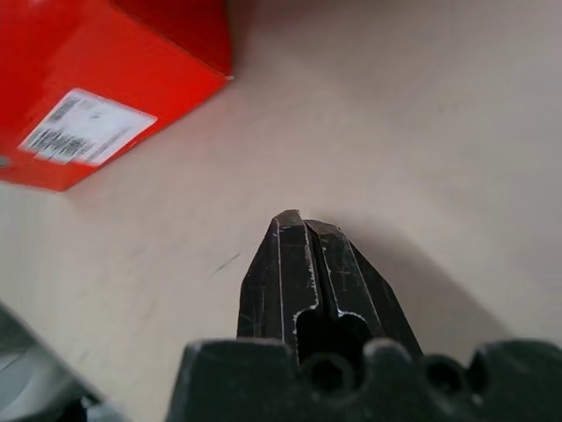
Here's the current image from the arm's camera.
Prompt: distance camera the spot at pixel (254, 169)
Roughly is fine. Reply in plain English.
Response: The estimated depth of the spot at pixel (254, 169) from the camera is 13 centimeters.

Prompt: Does the gap between the lens and the spot at pixel (359, 299) exceed 3 centimeters?
Response: Yes.

Prompt: Depth to the spot at pixel (119, 105), please. Roughly is fine. Reply in plain English.
Response: The distance from the camera to the spot at pixel (119, 105) is 14 centimeters.

